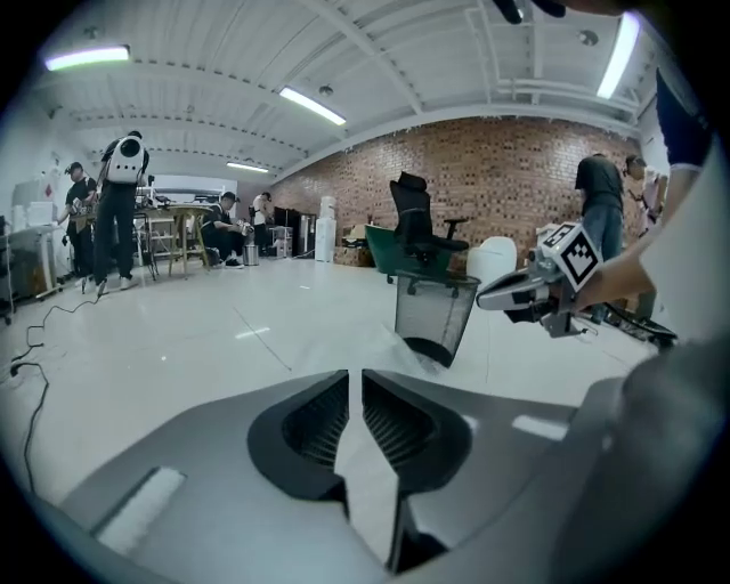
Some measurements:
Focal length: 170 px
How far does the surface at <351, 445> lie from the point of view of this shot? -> 0.243 m.
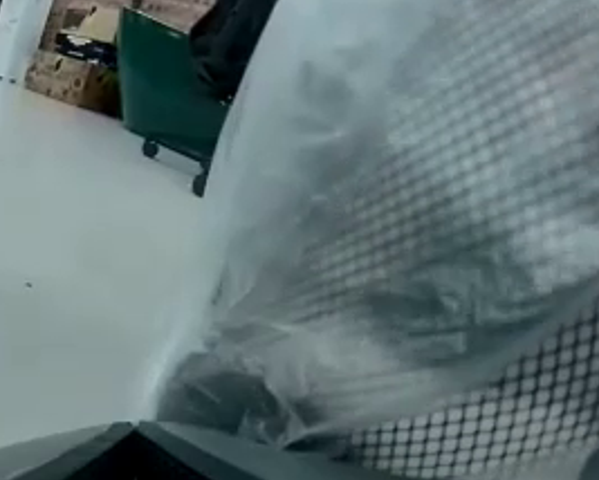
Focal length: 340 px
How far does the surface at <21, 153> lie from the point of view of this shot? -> 0.514 m.
